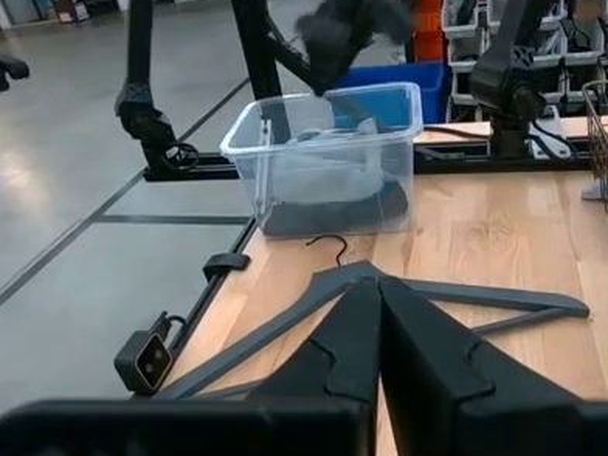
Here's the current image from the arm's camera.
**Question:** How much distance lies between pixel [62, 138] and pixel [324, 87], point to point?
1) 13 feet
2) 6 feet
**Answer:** 1

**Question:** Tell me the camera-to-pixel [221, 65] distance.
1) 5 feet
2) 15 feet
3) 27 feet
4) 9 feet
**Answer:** 2

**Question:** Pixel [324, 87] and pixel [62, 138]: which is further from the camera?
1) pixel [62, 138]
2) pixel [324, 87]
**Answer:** 1

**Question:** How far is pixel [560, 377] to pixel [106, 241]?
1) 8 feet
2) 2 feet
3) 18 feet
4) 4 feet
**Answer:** 1

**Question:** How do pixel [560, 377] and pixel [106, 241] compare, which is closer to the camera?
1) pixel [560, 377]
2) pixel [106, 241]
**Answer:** 1

